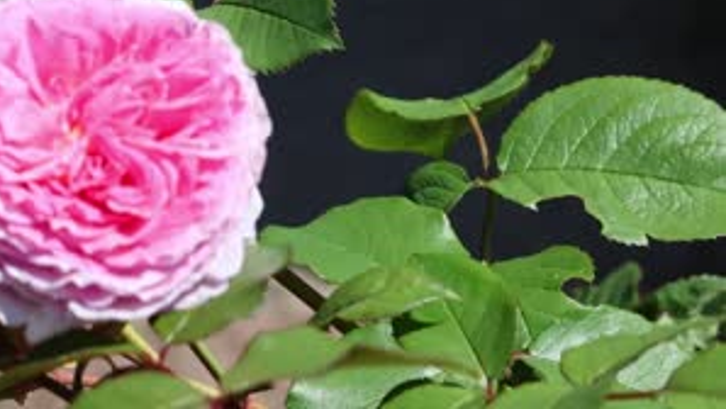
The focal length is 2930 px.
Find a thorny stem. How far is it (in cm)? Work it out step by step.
Pixel: (490, 195)
Edge pixels: (471, 110), (490, 259)
Apparent size = sqrt((490 - 471)**2 + (259 - 110)**2) = 150 px
Real size ~ 4.1 cm
Depth = focal length * real size / apparent size = 2930 * 4.1 / 150 = 80.1 cm
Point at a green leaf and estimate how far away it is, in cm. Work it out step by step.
Pixel: (434, 113)
Edge pixels: (352, 139), (546, 62)
Apparent size = sqrt((546 - 352)**2 + (139 - 62)**2) = 209 px
Real size ~ 5.6 cm
Depth = focal length * real size / apparent size = 2930 * 5.6 / 209 = 78.5 cm
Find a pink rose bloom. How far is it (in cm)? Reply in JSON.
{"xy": [79, 154], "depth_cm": 66.7}
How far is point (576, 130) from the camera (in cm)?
79.7
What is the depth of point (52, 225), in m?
0.654
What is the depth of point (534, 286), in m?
0.782
